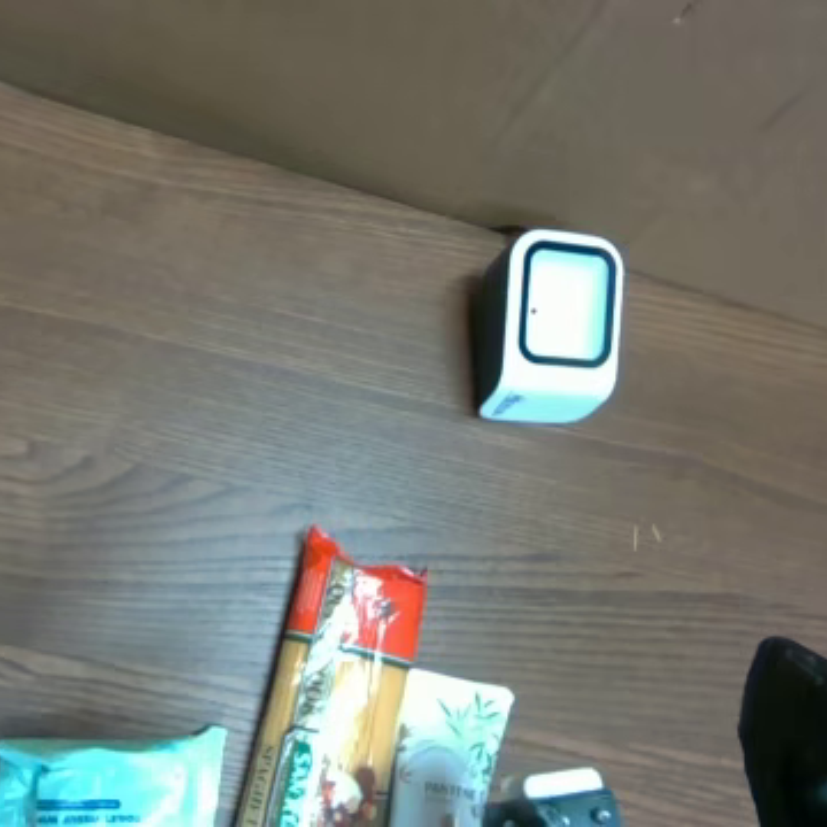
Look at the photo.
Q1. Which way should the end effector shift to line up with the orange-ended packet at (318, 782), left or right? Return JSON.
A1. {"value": "left"}

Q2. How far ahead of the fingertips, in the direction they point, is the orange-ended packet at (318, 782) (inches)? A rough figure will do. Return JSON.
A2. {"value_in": 9}

